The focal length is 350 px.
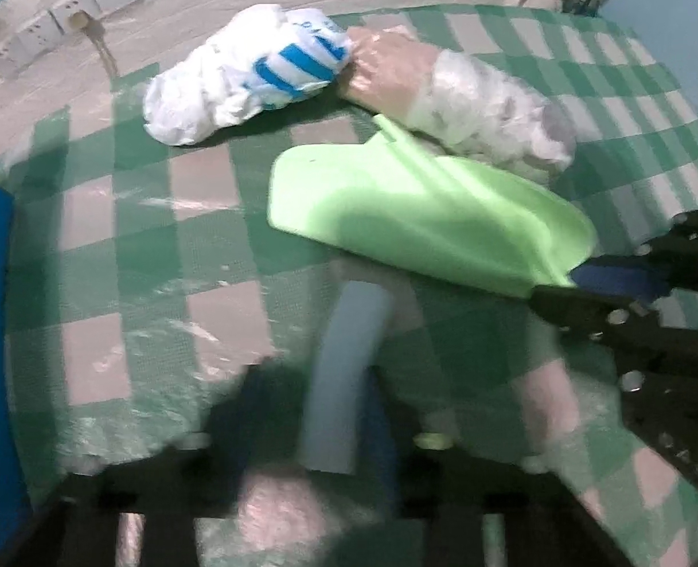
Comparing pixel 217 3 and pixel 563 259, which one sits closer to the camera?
pixel 563 259

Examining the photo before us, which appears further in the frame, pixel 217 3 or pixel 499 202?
pixel 217 3

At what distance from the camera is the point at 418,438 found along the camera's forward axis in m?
0.085

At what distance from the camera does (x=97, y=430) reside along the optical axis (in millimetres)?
102

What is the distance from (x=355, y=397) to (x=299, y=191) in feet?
0.279

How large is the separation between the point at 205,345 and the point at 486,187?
0.137 metres

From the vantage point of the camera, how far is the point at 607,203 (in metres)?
0.166

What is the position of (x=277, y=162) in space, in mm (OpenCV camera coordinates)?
(-31, -53, 146)

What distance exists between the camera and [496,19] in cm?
18.0

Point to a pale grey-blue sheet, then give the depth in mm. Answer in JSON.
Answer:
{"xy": [345, 356], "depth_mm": 126}

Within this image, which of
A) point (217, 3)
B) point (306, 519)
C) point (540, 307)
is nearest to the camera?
point (306, 519)

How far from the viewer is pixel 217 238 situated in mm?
137

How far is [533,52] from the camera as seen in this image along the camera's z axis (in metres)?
0.184

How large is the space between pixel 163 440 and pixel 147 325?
46mm

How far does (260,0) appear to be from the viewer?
519 millimetres

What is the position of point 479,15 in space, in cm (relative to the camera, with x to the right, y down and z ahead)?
(9.6, -18.2, 17.7)

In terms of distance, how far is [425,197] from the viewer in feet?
0.485

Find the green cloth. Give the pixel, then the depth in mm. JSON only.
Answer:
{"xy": [415, 207], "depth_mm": 146}

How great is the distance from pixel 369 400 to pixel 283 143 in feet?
0.386
